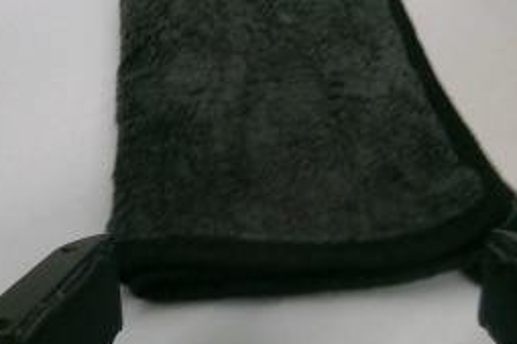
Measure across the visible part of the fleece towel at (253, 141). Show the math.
True span ≈ 14.3 cm
Opposite edges: (119, 141), (475, 141)
Span in the image = 475 - 119 = 356 px
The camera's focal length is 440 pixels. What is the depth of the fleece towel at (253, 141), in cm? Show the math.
Distance from the camera = focal length · true span / span in the image = 440 · 14.3 / 356 = 17.7 cm
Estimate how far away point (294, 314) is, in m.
0.157
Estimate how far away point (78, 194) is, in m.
0.179
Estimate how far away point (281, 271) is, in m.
0.150
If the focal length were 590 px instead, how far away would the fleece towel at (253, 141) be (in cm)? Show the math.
Distance from the camera = focal length · true span / span in the image = 590 · 14.3 / 356 = 23.7 cm
